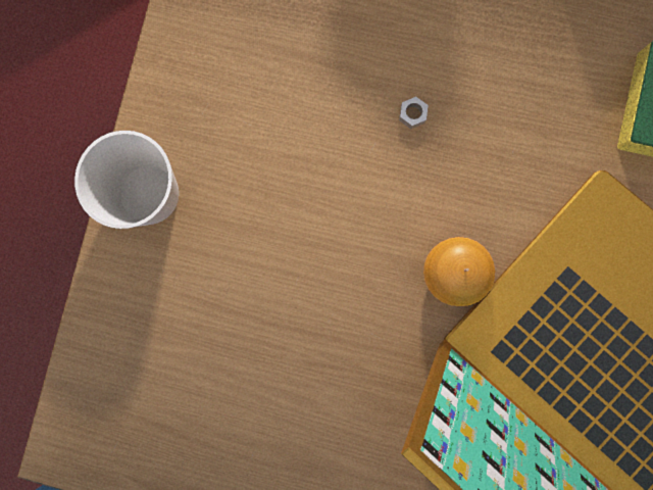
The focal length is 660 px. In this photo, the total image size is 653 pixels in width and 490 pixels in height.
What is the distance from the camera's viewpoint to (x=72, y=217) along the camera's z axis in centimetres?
146.6

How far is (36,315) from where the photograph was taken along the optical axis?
1.447 m

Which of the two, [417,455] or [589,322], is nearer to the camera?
[417,455]

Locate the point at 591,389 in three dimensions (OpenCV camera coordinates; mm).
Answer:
(249, 136, 635)

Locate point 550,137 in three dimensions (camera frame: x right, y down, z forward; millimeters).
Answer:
(222, -107, 669)

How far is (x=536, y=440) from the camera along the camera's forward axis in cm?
59.6

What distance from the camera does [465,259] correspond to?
0.600 meters

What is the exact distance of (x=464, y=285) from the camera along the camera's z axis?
599mm

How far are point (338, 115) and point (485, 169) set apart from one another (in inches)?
6.18

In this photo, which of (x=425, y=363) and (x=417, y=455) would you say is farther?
(x=425, y=363)

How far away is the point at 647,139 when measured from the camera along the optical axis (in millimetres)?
632

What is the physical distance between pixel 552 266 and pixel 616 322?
78 millimetres

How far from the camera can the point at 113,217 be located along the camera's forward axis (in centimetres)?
61.6

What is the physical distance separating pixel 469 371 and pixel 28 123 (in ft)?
4.144

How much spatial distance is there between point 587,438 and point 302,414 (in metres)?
0.268

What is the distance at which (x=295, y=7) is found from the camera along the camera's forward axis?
684 mm

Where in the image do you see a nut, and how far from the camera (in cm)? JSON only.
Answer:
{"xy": [416, 104], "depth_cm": 66.4}

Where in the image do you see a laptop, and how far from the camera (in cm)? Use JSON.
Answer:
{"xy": [582, 361], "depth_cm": 63.7}

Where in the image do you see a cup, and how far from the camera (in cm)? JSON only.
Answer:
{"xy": [126, 181], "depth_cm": 66.6}
